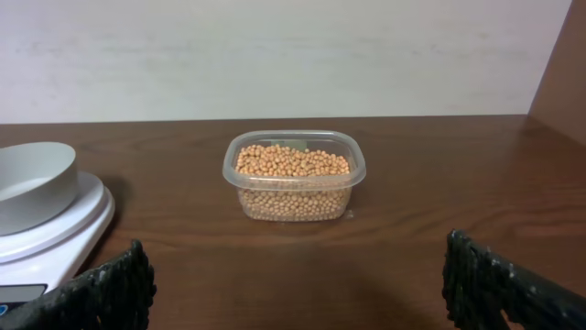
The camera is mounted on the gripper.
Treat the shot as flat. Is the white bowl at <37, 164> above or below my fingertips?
Above
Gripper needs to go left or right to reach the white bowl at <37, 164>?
Left
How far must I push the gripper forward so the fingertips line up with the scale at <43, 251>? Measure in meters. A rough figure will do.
~0.15 m
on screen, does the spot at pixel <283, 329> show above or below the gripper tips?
Below
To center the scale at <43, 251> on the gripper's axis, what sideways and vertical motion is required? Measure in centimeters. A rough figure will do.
24 cm left, then 12 cm down
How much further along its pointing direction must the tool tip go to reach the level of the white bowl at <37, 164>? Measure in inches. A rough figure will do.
~9 in
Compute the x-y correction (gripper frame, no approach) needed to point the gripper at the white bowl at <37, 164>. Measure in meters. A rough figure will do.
0.30 m left, then 0.07 m down
